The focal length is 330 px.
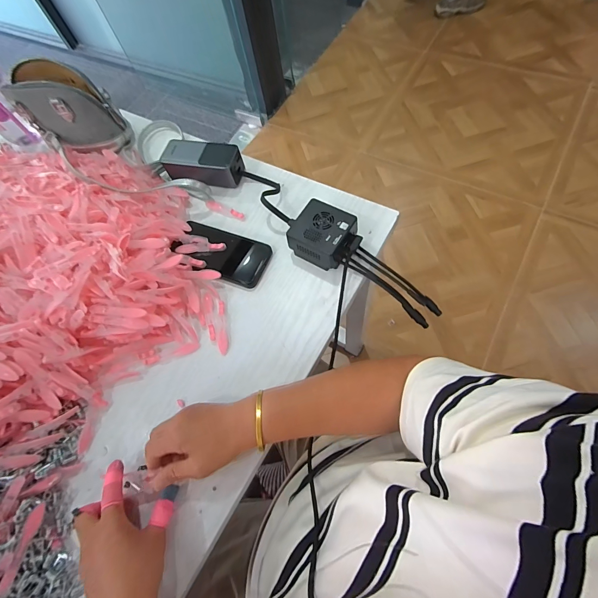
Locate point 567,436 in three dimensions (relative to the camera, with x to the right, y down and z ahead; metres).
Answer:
(0.148, 0.076, 0.182)

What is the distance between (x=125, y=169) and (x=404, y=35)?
82.96 inches

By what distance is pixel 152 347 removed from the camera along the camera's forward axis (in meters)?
0.458

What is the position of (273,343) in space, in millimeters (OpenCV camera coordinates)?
(-34, 61, 445)

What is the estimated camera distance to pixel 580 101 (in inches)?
61.60

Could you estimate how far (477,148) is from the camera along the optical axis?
1531mm

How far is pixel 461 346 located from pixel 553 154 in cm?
101.7

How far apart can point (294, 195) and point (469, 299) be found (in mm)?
946

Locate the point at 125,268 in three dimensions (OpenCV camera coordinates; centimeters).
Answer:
(-23.7, -4.2, 44.9)

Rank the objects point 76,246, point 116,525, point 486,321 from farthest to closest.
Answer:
point 486,321
point 76,246
point 116,525

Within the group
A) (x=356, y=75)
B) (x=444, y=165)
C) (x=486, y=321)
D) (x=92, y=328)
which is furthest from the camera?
(x=356, y=75)

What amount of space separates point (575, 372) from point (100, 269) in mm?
1352

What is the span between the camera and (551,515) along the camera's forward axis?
167 millimetres

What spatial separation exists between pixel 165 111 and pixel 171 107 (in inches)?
1.76

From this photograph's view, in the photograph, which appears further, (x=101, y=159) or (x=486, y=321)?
(x=486, y=321)

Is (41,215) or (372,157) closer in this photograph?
(41,215)

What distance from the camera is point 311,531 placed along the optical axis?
1.113 ft

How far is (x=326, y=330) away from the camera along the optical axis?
44.0 centimetres

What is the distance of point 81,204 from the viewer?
523mm

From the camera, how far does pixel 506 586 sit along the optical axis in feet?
0.559

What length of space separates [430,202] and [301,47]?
1521mm

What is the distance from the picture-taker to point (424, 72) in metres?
1.789

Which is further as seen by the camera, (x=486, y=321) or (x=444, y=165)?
(x=444, y=165)
